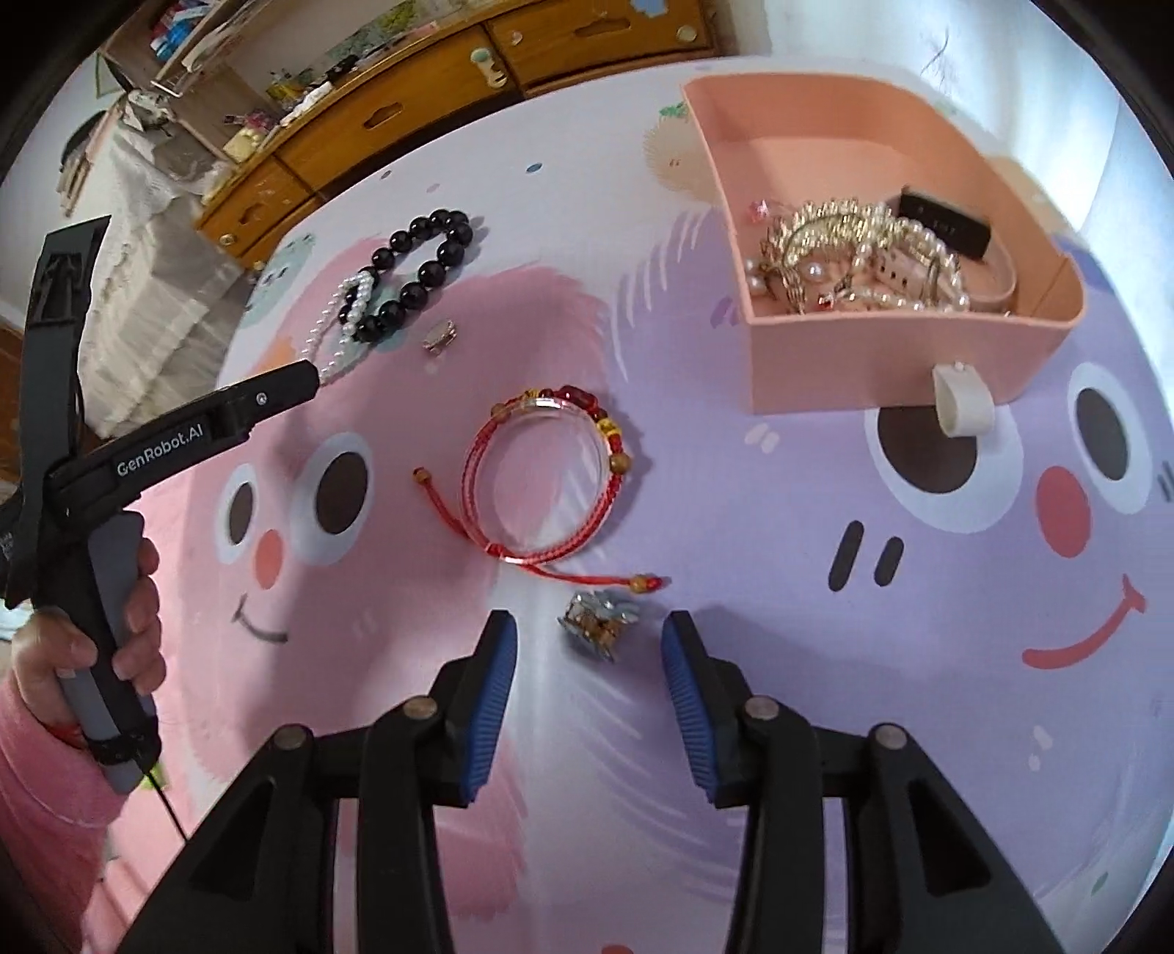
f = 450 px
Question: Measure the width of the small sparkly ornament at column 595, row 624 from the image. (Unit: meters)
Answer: 0.019 meters, roughly.

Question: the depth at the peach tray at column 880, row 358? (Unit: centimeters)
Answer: Approximately 10.0 centimeters.

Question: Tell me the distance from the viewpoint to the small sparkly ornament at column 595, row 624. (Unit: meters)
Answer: Estimated at 0.134 meters.

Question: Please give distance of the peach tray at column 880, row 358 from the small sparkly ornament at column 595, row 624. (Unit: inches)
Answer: The distance is about 4.5 inches.

